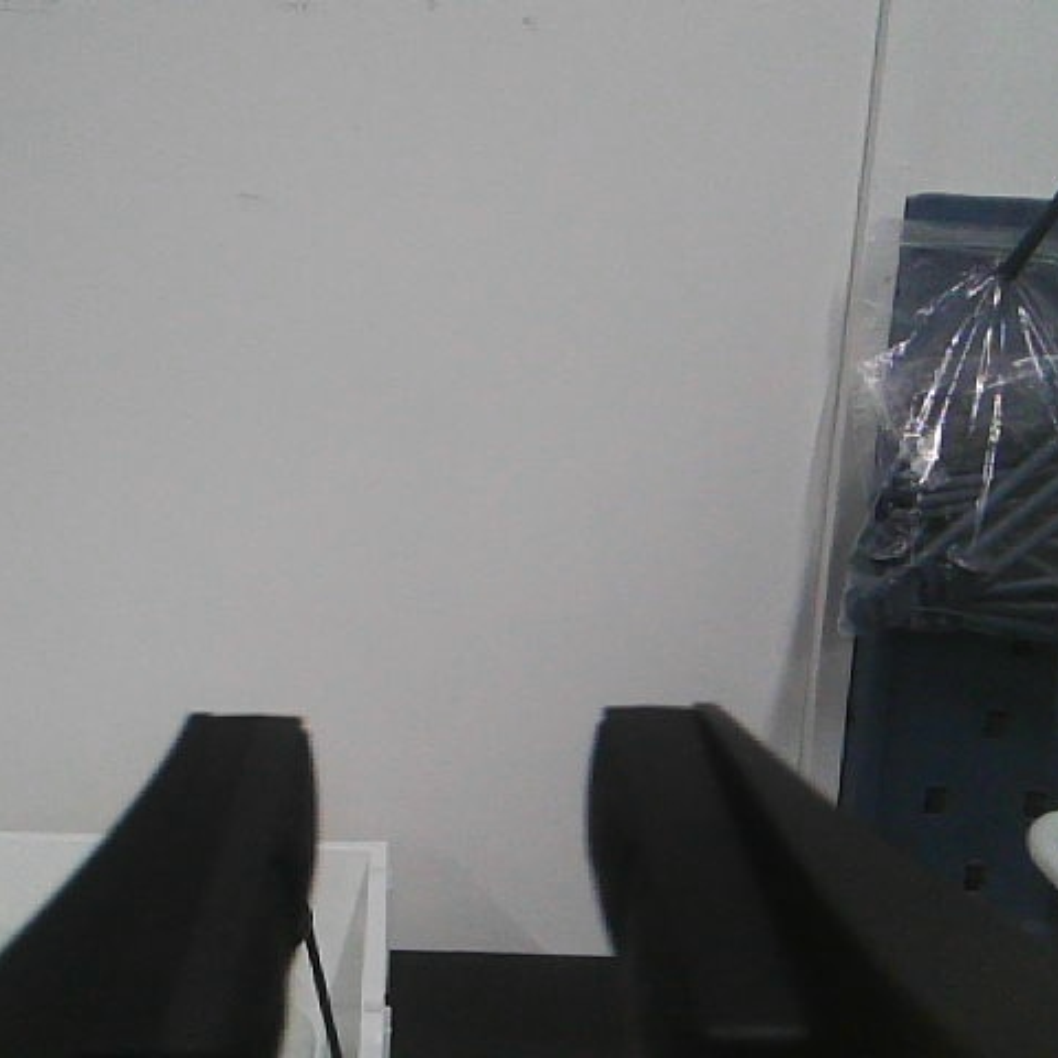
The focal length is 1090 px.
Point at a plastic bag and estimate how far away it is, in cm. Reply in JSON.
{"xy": [1003, 397], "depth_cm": 68.1}
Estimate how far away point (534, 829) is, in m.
0.784
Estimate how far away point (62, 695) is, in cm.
76.1
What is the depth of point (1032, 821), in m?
0.761
